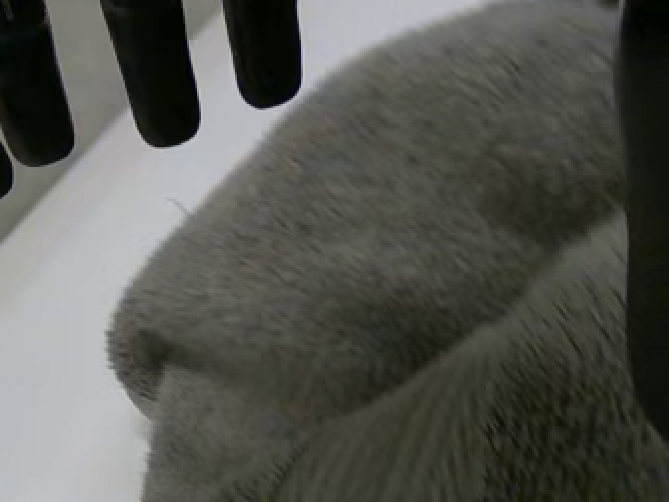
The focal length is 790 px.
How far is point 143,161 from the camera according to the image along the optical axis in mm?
656

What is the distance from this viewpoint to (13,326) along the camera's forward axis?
0.55 metres

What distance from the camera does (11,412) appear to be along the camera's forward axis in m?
0.44

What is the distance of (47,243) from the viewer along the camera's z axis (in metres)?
0.64

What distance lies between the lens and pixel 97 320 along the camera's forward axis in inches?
18.53
